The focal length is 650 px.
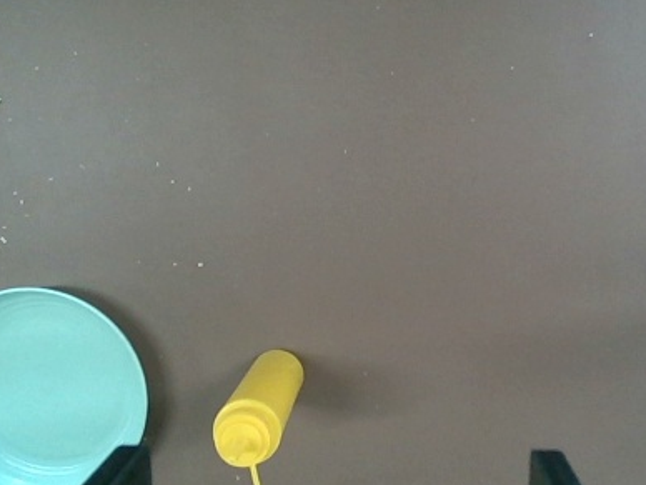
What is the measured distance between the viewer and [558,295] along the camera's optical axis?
555 millimetres

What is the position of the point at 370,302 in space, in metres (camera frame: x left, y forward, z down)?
(-0.043, 0.576, 0.053)

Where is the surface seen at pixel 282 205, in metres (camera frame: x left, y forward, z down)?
(0.035, 0.575, -0.032)

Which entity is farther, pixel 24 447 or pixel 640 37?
pixel 24 447

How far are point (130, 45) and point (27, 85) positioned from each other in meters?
0.099

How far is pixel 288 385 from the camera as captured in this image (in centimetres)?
52.7

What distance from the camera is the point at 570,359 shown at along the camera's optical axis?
0.560 meters

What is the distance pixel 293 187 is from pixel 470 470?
0.999 feet

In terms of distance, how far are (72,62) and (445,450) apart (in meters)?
0.480

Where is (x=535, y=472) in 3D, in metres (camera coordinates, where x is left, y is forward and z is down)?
(-0.046, 0.137, 0.050)

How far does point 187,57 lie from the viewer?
0.569 m

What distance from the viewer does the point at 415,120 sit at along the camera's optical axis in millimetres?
551

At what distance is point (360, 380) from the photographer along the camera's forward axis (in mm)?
587

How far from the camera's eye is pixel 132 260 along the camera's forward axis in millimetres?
598

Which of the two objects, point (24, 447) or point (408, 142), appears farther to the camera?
point (24, 447)

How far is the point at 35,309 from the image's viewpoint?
0.605 metres

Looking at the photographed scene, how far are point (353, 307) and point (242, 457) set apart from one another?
7.04 inches

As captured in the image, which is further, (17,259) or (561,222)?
(17,259)

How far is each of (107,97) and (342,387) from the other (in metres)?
0.330

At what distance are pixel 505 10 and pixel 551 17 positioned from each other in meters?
0.040

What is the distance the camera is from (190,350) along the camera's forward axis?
23.72 inches
